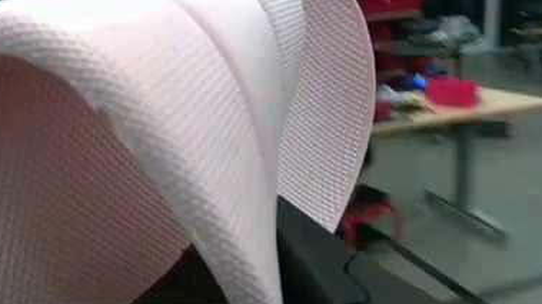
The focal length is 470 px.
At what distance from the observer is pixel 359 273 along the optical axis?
0.228 ft

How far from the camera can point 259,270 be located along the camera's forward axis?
0.070 m

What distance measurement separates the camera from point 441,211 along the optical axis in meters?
3.010

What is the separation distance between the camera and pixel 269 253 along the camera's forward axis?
0.078 meters

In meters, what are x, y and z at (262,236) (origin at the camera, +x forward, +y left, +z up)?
(0.079, 0.002, -0.014)

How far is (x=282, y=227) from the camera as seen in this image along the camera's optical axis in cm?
8.6

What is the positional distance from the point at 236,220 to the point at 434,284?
243.2 centimetres

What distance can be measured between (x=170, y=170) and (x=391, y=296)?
34mm

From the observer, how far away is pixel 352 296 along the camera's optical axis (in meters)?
0.063

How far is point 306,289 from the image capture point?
6.9 centimetres

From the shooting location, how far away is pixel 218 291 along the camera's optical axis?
0.062 metres

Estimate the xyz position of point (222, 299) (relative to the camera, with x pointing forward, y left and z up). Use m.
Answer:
(0.061, 0.007, -0.019)

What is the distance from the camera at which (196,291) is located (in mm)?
61

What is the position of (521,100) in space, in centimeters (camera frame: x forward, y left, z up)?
(270.8, -135.1, 28.6)
